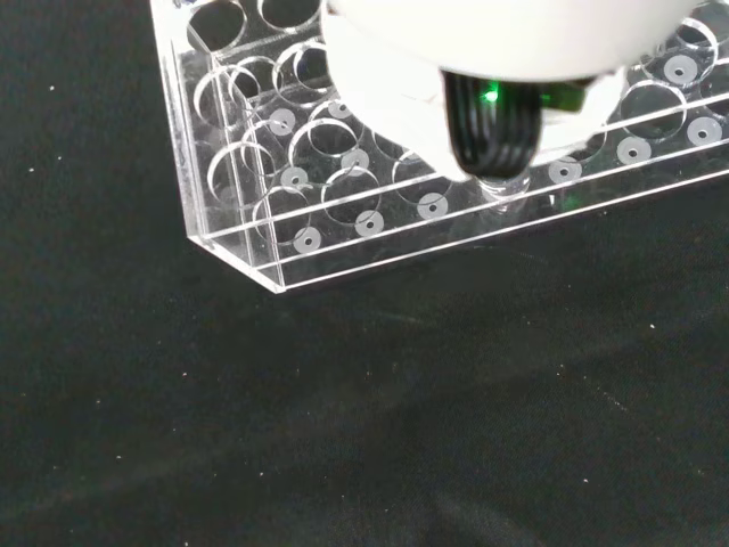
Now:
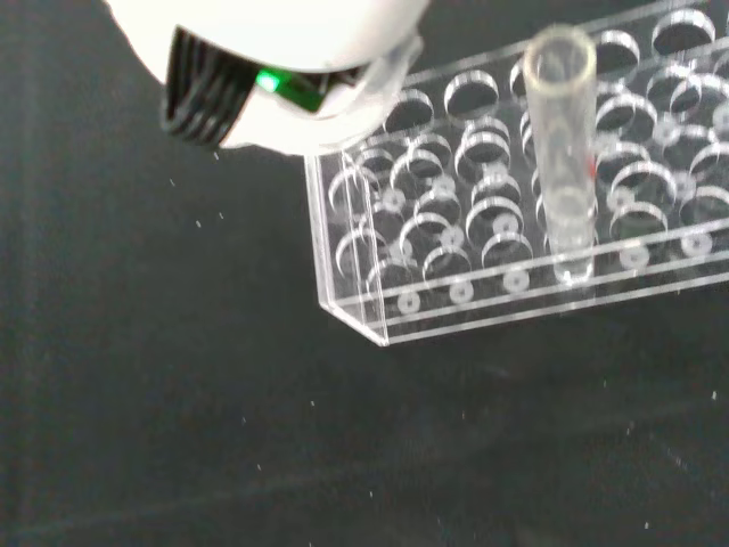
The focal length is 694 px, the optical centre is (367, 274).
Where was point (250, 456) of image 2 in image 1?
[106, 443]
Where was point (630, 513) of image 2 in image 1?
[565, 469]
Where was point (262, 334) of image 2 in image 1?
[117, 293]
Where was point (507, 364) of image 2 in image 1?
[417, 307]
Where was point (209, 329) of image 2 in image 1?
[47, 291]
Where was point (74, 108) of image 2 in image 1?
out of view
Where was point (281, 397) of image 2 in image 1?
[144, 367]
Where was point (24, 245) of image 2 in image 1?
out of view
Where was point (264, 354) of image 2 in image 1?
[121, 317]
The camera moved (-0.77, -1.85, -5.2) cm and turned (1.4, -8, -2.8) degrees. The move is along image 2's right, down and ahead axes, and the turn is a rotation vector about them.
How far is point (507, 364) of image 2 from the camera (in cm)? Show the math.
In image 1: (417, 307)
Lens distortion: small
With the camera's turn undone = (417, 307) rotated by (-1.4, 8, 2.8) degrees = (514, 330)
Shift in y = 330 − 364 = -34 px
Pixels from centre = 330 − 274 = 56 px
Depth = (focal length × move down − pixels from centre × move ahead) ÷ shift = (694 × (-1.85) − 56 × (-5.2)) ÷ (-34) = (-1283.9 − (-291.2)) ÷ (-34) = -992.7 ÷ (-34) = 29.2 cm
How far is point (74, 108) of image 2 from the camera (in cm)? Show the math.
In image 1: out of view, so can't triangulate
Depth by eye ≈ 39.9 cm
